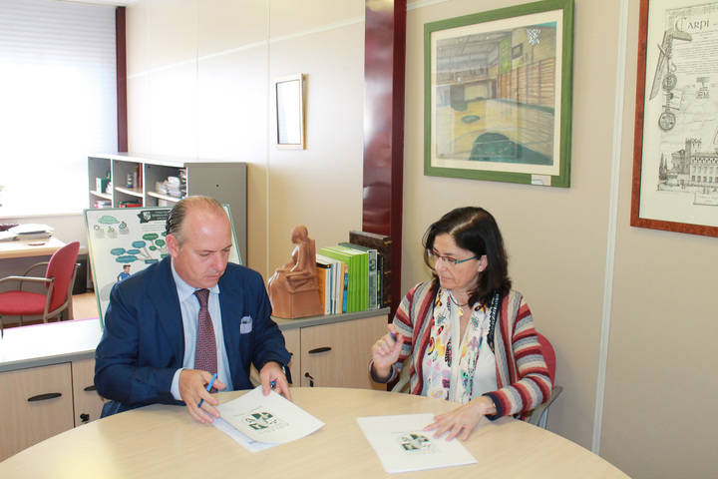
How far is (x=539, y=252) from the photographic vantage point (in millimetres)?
2926

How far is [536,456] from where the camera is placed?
1736 mm

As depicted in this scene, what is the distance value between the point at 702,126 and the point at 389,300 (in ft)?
6.05

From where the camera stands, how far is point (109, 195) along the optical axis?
7234 millimetres

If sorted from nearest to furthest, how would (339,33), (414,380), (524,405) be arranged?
(524,405)
(414,380)
(339,33)

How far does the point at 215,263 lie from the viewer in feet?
6.93

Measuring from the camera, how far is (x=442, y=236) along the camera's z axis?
7.59 feet

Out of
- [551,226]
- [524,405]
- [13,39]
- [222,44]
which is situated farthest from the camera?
[13,39]

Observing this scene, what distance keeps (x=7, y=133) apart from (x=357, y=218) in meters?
5.25

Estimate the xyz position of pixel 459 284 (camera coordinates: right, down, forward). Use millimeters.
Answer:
(357, 162, 2299)

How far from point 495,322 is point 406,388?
1.40 meters

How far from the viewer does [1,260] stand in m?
5.70

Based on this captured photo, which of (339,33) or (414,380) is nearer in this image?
(414,380)

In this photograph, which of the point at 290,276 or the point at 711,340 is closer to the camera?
the point at 711,340

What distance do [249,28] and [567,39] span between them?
118 inches

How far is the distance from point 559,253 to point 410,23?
5.11 ft

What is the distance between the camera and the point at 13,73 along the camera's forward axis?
285 inches

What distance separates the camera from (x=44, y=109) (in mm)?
7473

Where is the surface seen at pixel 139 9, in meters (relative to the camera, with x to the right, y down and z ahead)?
(-2.53, -2.65, 7.43)

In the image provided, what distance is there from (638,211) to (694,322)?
0.46 meters

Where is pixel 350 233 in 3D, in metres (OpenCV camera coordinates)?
(-0.05, -0.04, 3.79)

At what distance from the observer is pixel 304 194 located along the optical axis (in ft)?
14.7

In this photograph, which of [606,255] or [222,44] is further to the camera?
[222,44]
